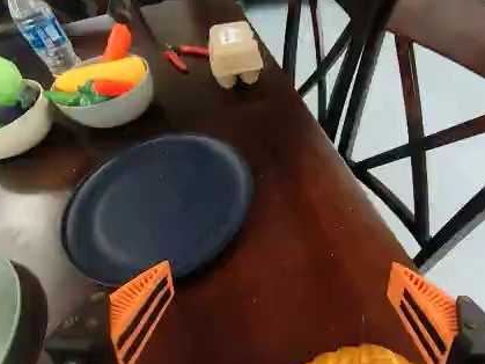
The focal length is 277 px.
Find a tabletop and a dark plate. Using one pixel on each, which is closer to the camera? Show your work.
Tabletop: at (293, 271), depth ~ 31.6 cm
Dark plate: at (155, 206), depth ~ 37.6 cm
Depths: 31.6 < 37.6
Closer: tabletop
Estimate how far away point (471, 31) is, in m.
0.396
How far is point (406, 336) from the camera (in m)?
0.271
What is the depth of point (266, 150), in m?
0.434
